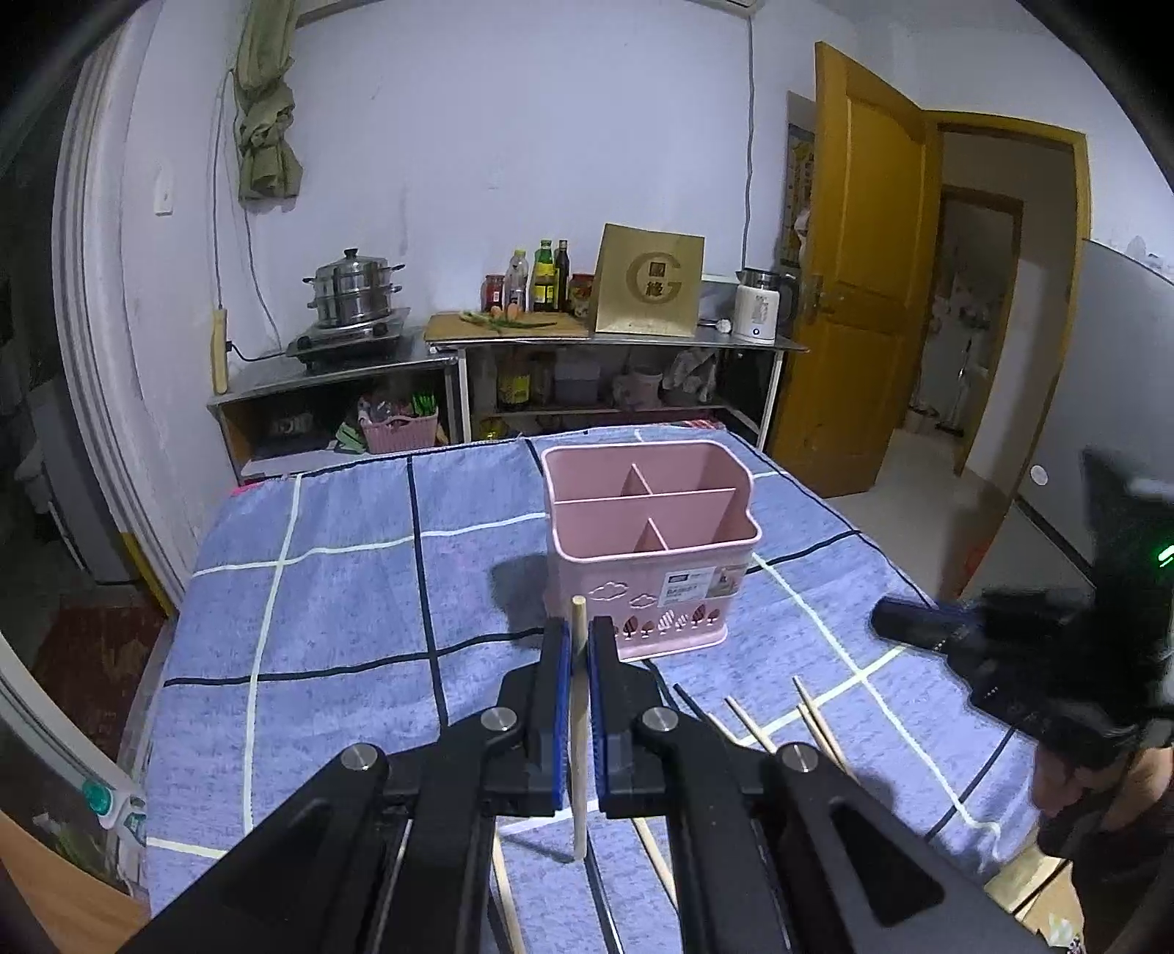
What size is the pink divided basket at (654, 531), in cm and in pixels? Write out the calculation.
Actual size ≈ 16.9 cm
Opposite edges: (648, 443), (657, 655)
Size in the image = √((657 - 648)² + (655 - 443)²) = 212 px
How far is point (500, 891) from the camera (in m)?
0.189
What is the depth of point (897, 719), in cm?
28.0
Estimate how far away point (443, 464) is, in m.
0.558
